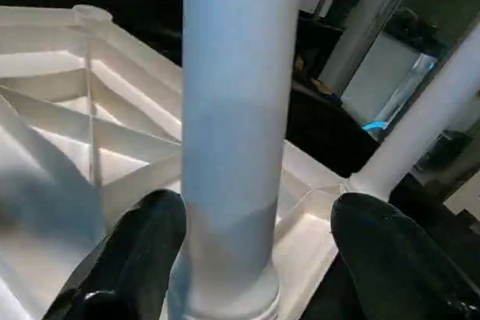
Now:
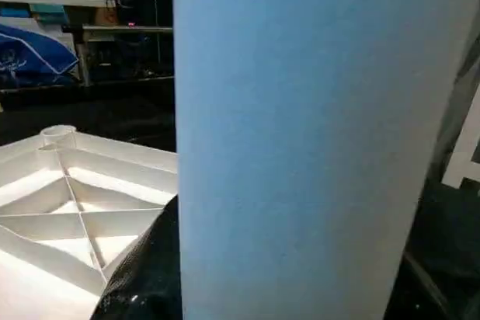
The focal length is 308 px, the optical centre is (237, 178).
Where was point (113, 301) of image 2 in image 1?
on the gripper
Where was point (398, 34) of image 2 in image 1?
out of view
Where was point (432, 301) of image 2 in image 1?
on the gripper
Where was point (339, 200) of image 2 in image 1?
out of view
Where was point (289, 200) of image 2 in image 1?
out of view
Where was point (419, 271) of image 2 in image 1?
on the gripper
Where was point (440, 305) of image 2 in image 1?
on the gripper
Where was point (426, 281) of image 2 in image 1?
on the gripper
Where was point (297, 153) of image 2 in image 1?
out of view
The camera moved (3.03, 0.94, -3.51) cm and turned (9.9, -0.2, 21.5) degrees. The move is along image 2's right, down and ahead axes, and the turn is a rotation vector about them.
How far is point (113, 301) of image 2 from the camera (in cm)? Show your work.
Same point in image 1: it moves with the camera, so can't triangulate
Estimated depth: about 6.3 cm
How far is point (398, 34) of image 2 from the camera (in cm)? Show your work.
Same point in image 1: out of view, so can't triangulate
Estimated depth: about 4.4 cm
